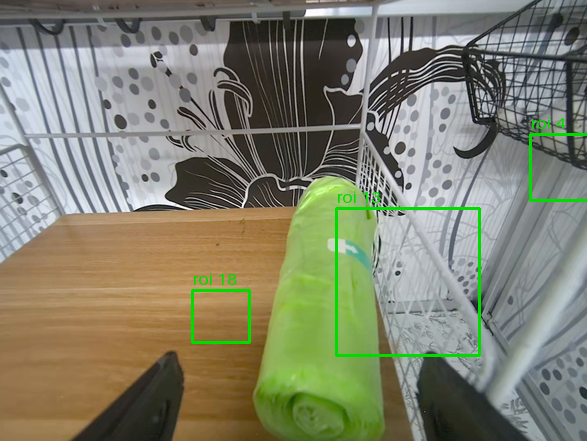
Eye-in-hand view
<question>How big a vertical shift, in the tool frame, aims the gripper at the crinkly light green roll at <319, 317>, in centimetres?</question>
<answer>up by 0.6</answer>
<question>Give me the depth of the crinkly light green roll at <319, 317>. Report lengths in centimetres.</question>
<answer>10.6</answer>
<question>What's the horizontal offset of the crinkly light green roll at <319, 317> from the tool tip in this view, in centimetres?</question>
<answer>right by 0.7</answer>
